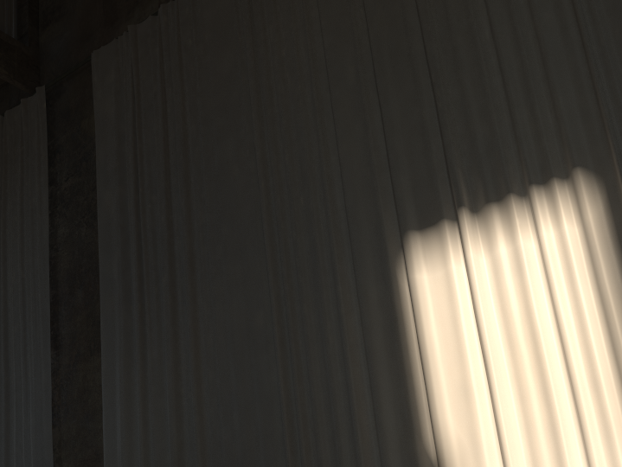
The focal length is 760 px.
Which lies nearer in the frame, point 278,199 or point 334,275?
point 334,275

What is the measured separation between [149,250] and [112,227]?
0.81m

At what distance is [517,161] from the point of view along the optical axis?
6785mm

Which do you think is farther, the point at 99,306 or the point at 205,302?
the point at 99,306

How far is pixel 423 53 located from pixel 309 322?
283cm

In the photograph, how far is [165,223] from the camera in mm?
9040

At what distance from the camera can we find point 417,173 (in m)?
7.28

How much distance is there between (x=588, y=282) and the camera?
603 centimetres

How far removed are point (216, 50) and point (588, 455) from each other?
635 centimetres

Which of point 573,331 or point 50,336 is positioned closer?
point 573,331

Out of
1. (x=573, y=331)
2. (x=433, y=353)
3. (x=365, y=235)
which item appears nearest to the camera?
(x=573, y=331)

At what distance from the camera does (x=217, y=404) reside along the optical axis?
7836 mm

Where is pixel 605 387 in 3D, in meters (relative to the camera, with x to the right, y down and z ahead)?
(2.26, 1.16, 5.63)

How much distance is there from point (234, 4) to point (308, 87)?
1751 mm

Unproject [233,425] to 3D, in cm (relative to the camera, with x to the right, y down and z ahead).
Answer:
(-80, 194, 762)

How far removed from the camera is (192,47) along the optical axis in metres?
9.77

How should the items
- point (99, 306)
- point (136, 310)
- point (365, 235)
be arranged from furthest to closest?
point (99, 306) → point (136, 310) → point (365, 235)

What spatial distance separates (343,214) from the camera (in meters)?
7.71

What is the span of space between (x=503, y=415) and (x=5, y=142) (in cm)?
869

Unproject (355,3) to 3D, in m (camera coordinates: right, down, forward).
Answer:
(0.48, -2.37, 8.44)

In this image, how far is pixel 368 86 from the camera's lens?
26.2 ft

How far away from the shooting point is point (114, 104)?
10.3 meters

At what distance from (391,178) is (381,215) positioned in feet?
1.37
